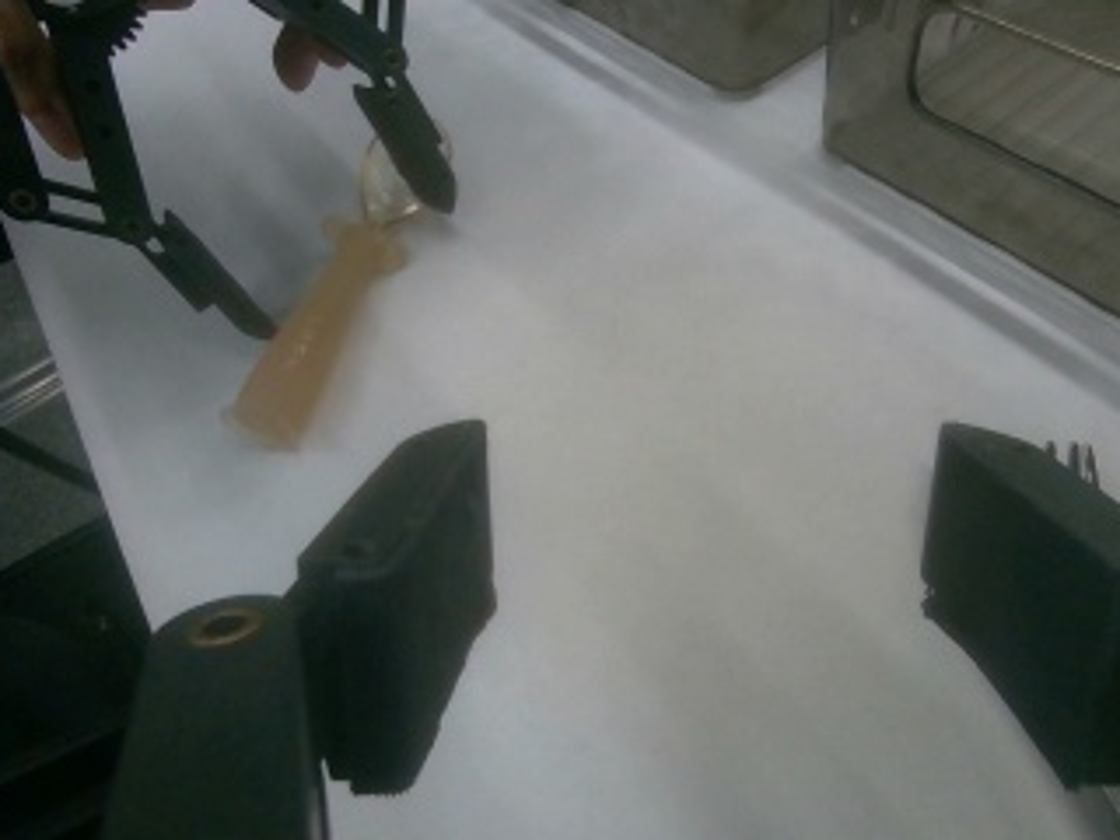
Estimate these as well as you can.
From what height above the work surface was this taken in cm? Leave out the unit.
16.9
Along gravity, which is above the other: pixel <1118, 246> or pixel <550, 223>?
pixel <1118, 246>
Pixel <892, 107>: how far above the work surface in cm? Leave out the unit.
2.9
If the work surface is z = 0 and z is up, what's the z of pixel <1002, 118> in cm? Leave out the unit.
2.3
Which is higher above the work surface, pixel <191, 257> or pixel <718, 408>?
pixel <191, 257>
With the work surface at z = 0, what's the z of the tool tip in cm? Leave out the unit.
7.1
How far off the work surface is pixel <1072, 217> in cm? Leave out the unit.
2.5
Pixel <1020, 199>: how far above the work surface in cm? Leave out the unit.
2.2
